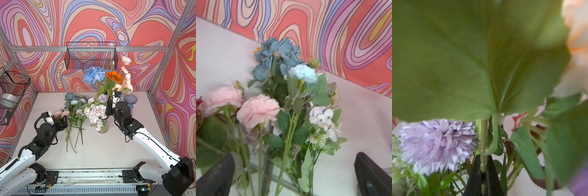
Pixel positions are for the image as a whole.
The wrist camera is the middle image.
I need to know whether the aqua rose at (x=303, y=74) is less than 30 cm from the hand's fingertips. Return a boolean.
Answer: True
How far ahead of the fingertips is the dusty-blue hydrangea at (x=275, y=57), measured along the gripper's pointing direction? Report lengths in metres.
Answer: 0.285 m forward.
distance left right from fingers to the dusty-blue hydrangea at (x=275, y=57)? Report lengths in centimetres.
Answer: It comes to 4.5 cm to the left.
